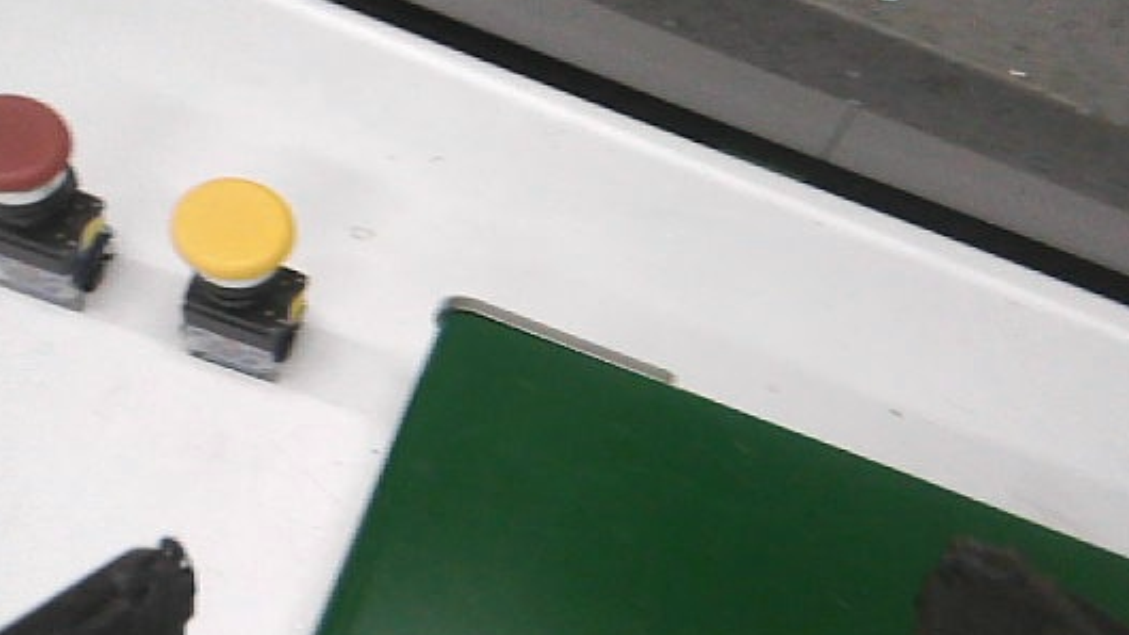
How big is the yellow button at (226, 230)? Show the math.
Real size ≈ 3.7 cm
Edge pixels: (171, 230), (292, 230)
Size in the image = 292 - 171 = 121 px
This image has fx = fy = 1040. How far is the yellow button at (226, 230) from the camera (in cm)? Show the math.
Distance from the camera = focal length * real size / size in the image = 1040 * 3.7 / 121 = 31.8 cm
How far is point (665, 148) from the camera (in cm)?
48.8
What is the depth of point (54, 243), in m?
0.36
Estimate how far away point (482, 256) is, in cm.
43.7
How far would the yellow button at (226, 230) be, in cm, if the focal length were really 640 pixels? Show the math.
Distance from the camera = focal length * real size / size in the image = 640 * 3.7 / 121 = 19.6 cm
